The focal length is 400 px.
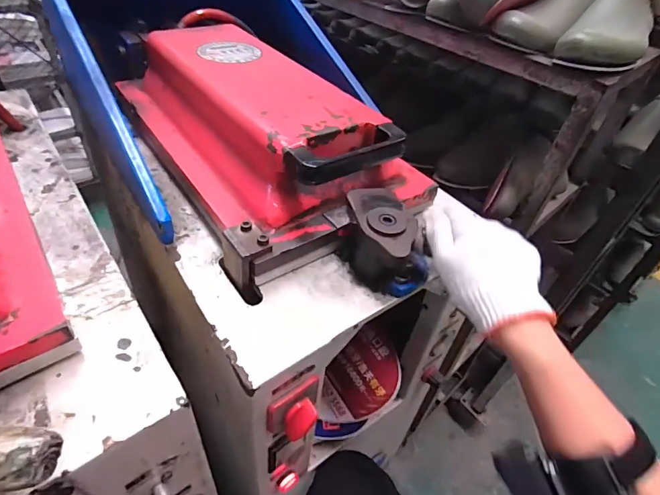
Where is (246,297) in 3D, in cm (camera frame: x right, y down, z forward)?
(-8.9, 5.2, 43.5)

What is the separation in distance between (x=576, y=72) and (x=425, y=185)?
22.3 cm

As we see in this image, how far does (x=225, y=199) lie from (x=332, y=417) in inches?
16.22

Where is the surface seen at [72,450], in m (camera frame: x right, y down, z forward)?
(-0.197, 0.154, 0.320)

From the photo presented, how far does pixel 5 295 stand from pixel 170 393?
0.17 meters

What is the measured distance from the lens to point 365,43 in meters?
1.09

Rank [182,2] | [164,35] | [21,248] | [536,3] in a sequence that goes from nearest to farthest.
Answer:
[21,248] < [536,3] < [164,35] < [182,2]

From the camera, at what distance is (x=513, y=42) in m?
0.51

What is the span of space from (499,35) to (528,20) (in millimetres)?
39

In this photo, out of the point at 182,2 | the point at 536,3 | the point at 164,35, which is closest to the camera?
the point at 536,3

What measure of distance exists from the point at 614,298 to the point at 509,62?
93.8 cm

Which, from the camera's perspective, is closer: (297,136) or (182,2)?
(297,136)

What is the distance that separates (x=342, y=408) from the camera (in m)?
0.69

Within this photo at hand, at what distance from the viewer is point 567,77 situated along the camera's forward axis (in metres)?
0.49

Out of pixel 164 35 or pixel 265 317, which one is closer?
pixel 265 317

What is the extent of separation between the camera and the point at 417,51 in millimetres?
989

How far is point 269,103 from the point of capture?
19.10 inches

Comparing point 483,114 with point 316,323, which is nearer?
point 316,323

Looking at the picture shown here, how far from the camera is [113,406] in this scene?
0.35m

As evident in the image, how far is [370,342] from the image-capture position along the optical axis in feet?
2.44

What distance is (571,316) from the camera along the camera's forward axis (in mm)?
1383

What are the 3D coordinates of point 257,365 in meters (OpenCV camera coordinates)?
(-0.068, 0.109, 0.384)

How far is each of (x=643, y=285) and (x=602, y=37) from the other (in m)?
1.67
